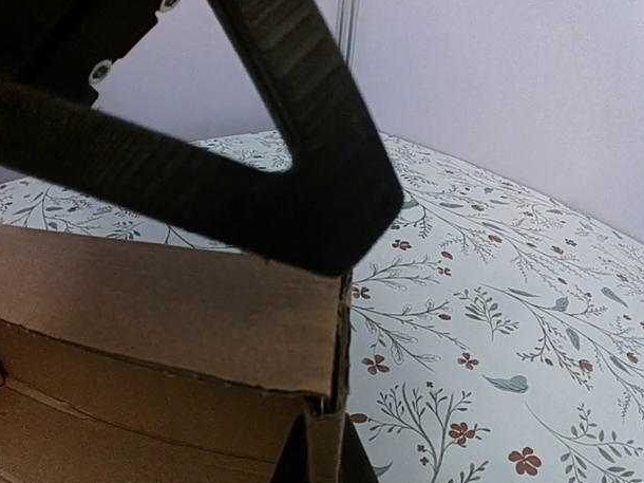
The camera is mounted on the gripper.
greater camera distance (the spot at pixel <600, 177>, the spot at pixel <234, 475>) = The spot at pixel <600, 177>.
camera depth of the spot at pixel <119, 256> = 9.1 centimetres.
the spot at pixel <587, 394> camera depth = 15.9 centimetres.
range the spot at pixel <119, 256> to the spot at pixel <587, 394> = 24.1 centimetres.
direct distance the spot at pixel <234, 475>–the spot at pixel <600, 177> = 54.2 centimetres.
